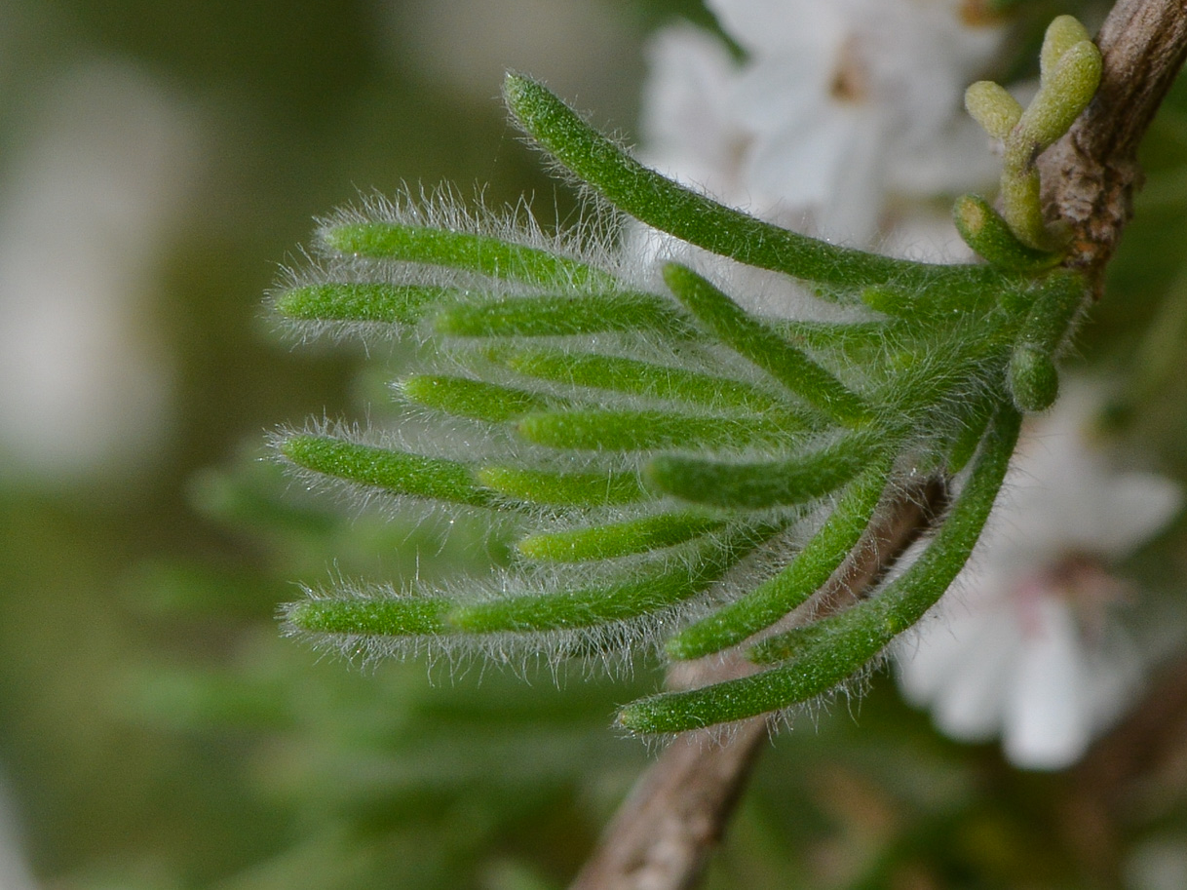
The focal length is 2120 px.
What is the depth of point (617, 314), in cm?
4.4
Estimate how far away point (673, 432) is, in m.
0.043
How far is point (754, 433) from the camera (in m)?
0.044
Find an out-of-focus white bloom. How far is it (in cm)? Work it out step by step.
Position in the image: (1041, 599)
Endpoints: (992, 736), (1095, 390)
Span in the image = √((1095 - 992)² + (736 - 390)²) = 361 px
Actual span ≈ 1.1 cm
Depth = focal length × actual span / span in the image = 2120 × 1.1 / 361 = 6.5 cm
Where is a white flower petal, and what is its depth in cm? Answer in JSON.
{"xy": [1048, 694], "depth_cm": 6.5}
